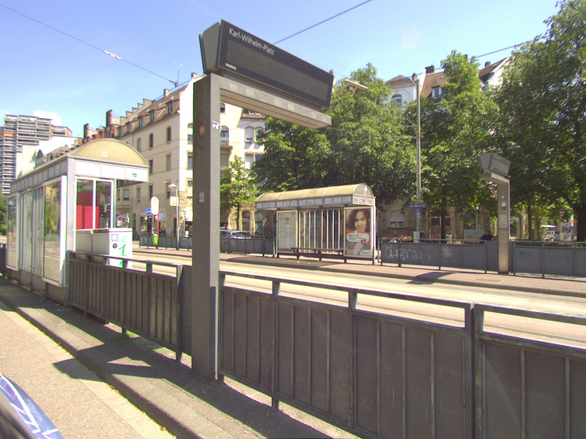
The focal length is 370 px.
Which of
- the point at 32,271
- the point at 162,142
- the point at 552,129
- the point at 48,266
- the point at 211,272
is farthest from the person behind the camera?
the point at 162,142

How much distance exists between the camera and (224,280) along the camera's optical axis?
422 inches

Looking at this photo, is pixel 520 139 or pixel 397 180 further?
pixel 397 180

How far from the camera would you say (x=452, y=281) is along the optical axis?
368 inches

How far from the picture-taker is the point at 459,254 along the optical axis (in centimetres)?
1111

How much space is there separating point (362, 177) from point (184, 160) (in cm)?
2477

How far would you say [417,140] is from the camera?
85.5ft

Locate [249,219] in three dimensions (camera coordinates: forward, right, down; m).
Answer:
(46.12, -5.43, -0.04)

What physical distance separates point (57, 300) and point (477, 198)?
26.1m

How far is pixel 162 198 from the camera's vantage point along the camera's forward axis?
4743 cm

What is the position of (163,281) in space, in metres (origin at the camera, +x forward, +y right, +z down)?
(10.53, -3.66, 1.72)

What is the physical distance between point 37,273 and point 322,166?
20.1 m

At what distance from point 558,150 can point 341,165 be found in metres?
14.3

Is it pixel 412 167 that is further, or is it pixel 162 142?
pixel 162 142

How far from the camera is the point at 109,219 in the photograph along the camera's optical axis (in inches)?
272

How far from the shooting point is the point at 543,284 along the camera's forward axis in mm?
8375

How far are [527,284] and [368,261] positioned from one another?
5.67 metres

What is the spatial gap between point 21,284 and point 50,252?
3087 millimetres

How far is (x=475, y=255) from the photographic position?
10763 millimetres

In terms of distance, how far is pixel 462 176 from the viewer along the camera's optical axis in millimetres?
23917

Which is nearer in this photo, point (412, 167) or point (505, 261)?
point (505, 261)

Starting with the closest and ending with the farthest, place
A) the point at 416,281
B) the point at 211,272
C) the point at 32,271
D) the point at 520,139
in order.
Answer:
the point at 32,271 < the point at 416,281 < the point at 211,272 < the point at 520,139

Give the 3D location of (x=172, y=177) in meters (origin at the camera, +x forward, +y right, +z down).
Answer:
(45.22, -14.56, -5.02)
